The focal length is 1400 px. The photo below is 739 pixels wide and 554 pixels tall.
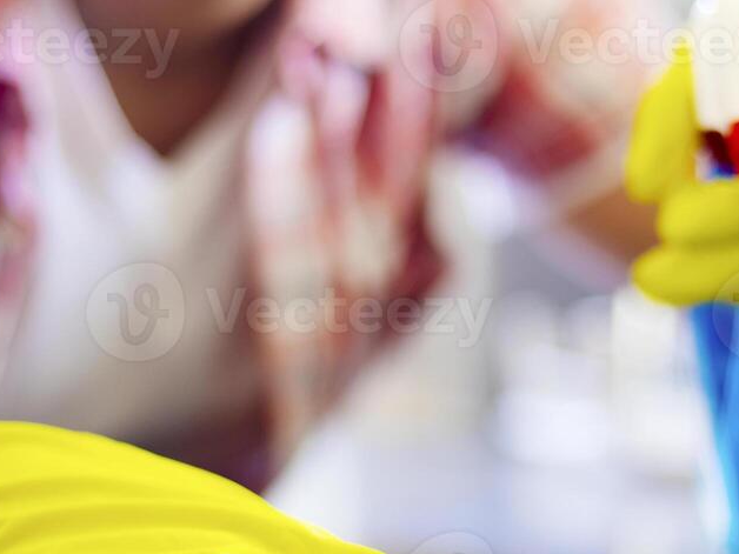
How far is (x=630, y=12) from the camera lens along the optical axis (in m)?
1.41

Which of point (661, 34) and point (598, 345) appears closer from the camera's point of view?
point (661, 34)

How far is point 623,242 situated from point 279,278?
348 mm

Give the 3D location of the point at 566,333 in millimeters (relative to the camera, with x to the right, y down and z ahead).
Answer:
(310, 89, 2182)

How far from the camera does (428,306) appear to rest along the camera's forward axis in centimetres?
148

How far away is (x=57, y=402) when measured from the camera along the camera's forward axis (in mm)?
1296

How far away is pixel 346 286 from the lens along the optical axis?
1.36 meters

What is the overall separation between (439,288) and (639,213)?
23 cm

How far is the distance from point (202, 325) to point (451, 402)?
1164mm

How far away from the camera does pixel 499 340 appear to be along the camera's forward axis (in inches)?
89.7

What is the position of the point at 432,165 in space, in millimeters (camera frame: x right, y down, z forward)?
(64, -112, 1413)

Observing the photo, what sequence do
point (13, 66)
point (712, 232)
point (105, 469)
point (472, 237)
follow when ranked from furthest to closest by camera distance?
point (472, 237) > point (13, 66) > point (712, 232) > point (105, 469)

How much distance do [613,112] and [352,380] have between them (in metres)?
0.38

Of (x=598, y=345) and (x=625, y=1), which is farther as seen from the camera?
(x=598, y=345)

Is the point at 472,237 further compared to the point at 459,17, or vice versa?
the point at 472,237

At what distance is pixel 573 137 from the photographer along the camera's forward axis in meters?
1.39

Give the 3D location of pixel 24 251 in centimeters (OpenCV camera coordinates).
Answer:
(-28, -2, 119)

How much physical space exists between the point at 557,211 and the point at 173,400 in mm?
434

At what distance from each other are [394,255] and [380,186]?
0.26 ft

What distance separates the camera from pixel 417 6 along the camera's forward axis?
140 cm

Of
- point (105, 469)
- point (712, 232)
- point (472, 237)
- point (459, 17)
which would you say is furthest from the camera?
point (472, 237)

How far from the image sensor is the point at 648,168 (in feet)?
2.80

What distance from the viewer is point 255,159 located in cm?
125
